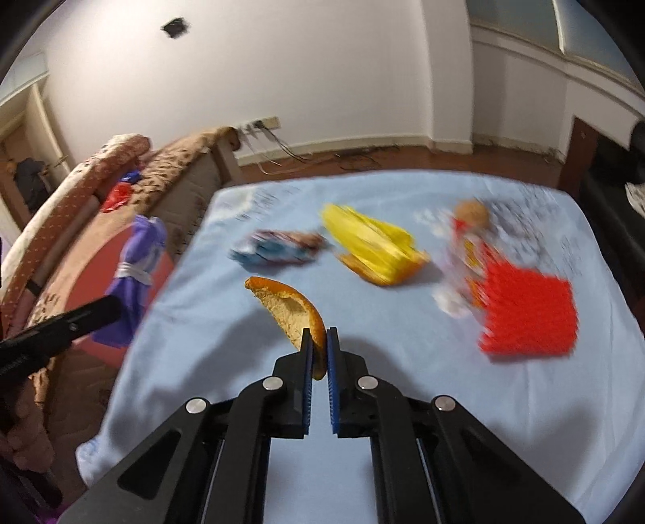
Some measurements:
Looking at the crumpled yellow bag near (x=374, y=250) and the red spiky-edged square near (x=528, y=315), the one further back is the crumpled yellow bag.
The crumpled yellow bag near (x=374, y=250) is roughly 4.9 centimeters across.
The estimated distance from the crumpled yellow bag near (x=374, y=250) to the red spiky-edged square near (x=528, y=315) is 12.7 centimeters.
